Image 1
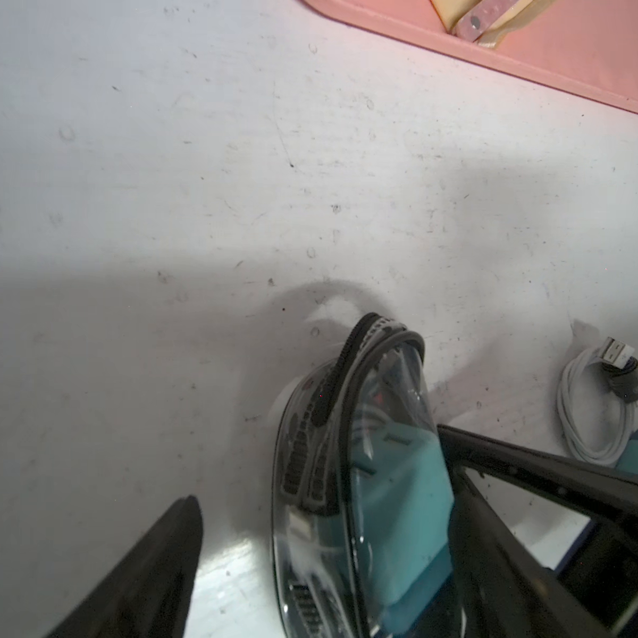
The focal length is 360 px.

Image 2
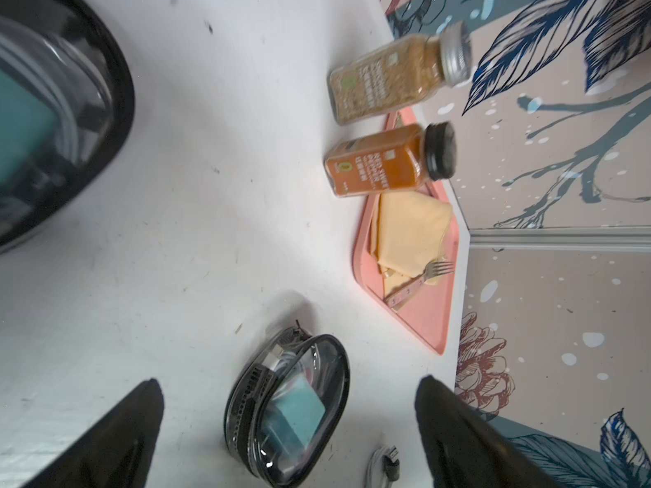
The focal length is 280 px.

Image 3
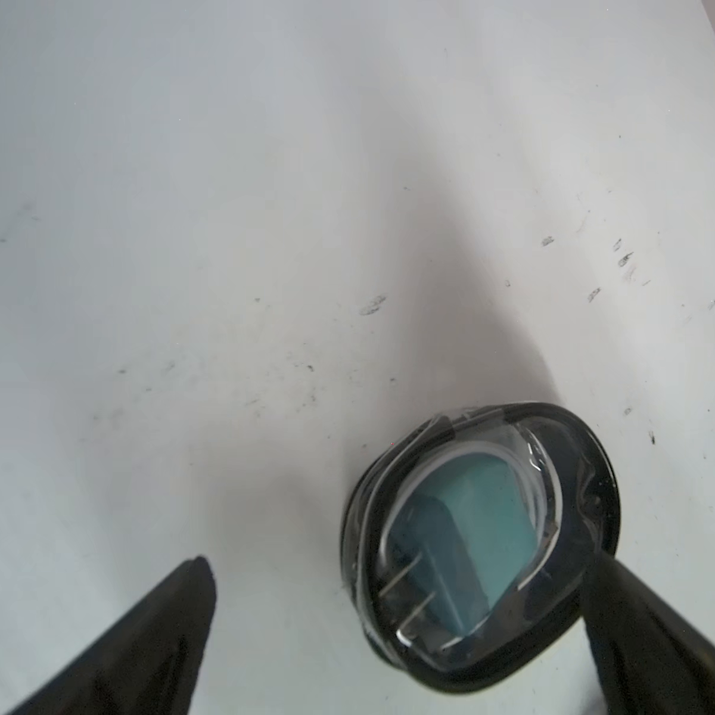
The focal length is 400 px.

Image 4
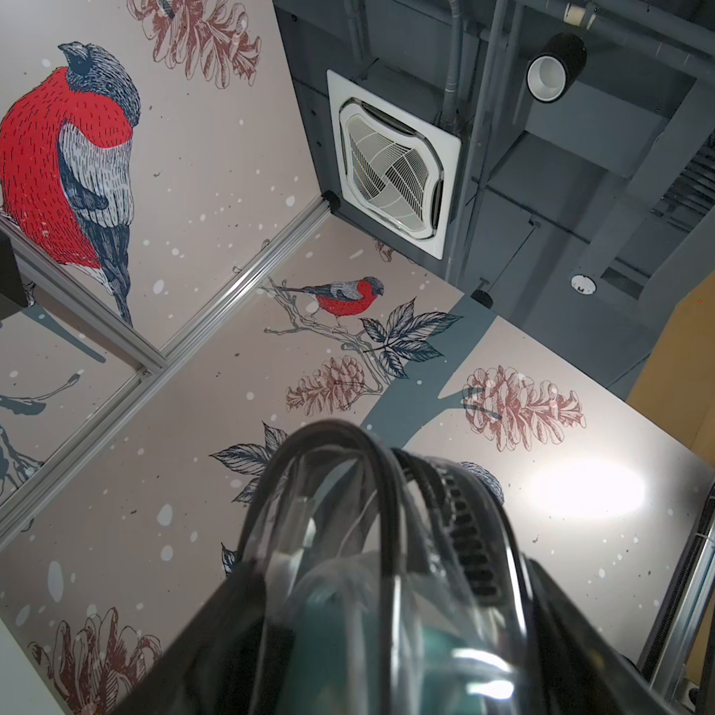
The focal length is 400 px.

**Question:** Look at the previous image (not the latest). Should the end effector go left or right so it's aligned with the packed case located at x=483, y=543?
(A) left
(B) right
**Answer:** B

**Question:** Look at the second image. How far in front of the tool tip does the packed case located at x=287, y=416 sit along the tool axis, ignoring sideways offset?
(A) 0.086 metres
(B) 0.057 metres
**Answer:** B

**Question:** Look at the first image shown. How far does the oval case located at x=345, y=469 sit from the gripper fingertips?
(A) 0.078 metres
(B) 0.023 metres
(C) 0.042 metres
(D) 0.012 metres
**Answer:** D

